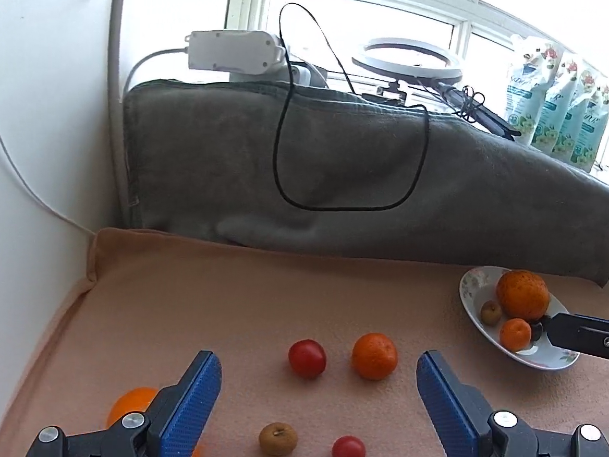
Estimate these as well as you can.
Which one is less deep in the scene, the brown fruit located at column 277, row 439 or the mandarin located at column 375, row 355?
Of the mandarin located at column 375, row 355 and the brown fruit located at column 277, row 439, the one nearer the lens is the brown fruit.
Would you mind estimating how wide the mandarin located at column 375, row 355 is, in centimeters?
From the image, the width of the mandarin located at column 375, row 355 is estimated at 4.0 centimeters.
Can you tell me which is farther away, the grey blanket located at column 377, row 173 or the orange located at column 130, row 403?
Of the grey blanket located at column 377, row 173 and the orange located at column 130, row 403, the one farther from the camera is the grey blanket.
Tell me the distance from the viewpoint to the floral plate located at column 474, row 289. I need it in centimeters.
From the lens, the floral plate located at column 474, row 289 is about 36.0 centimeters away.
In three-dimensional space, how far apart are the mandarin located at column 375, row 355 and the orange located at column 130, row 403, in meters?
The Euclidean distance from the mandarin located at column 375, row 355 to the orange located at column 130, row 403 measures 0.189 meters.
